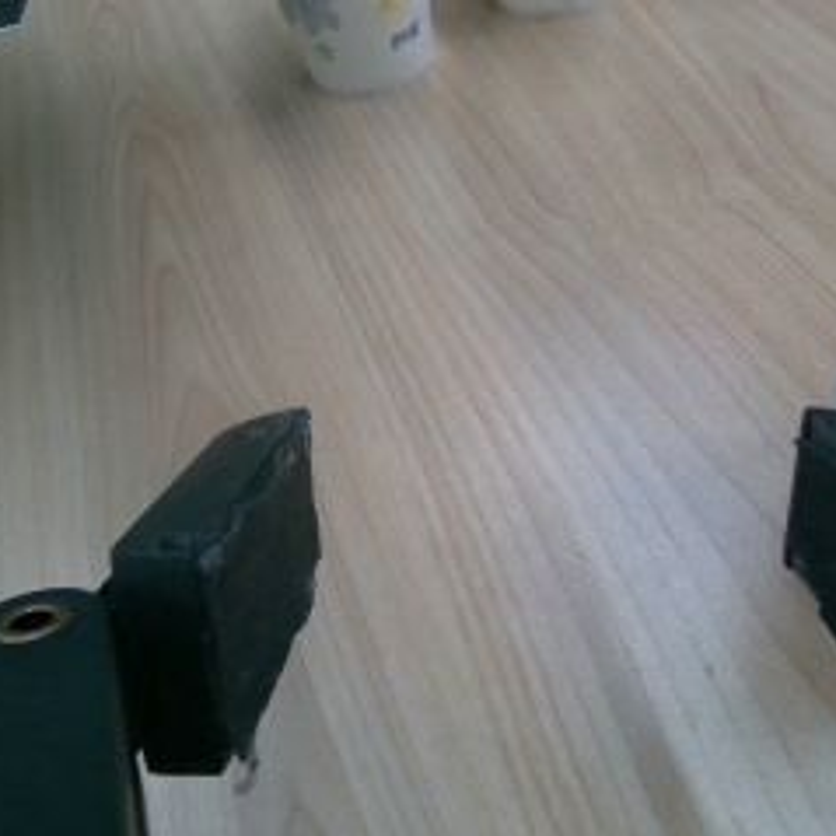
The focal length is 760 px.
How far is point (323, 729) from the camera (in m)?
0.171
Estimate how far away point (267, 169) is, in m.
0.290
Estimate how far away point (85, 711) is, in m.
0.058
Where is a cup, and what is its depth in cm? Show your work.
Position in the image: (362, 36)
Edge pixels: (302, 48), (431, 48)
Apparent size = 431 - 302 = 129 px
Actual size: about 5.1 cm
Depth = focal length * actual size / apparent size = 760 * 5.1 / 129 = 30.0 cm
